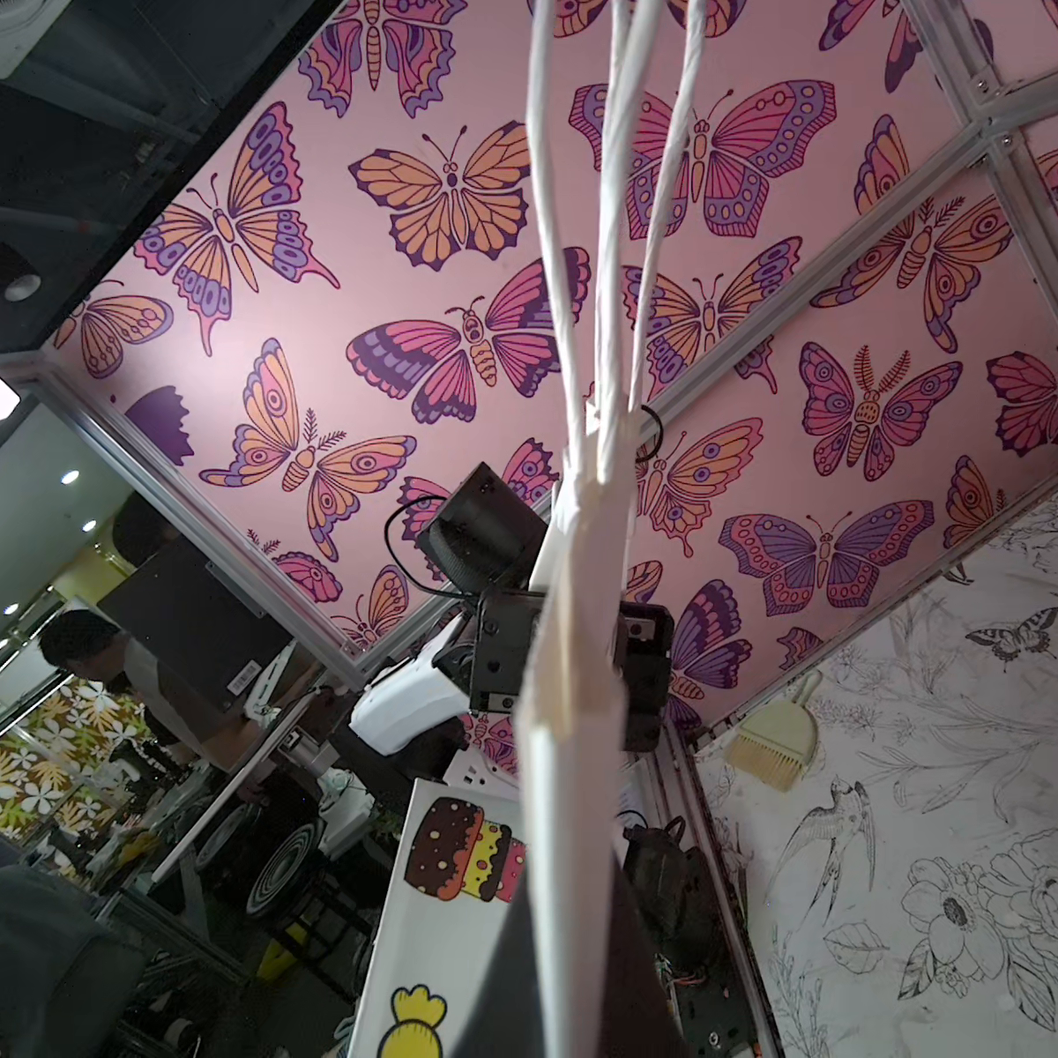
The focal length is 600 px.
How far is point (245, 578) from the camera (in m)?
0.804
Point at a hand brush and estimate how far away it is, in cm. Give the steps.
Pixel: (772, 747)
Edge pixels: (755, 777), (816, 670)
Apparent span = sqrt((816 - 755)^2 + (777 - 670)^2) = 123 px
Real span ≈ 15.6 cm
Depth = focal length * real span / apparent span = 600 * 15.6 / 123 = 76.1 cm
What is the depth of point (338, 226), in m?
0.702
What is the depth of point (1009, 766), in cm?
55.5
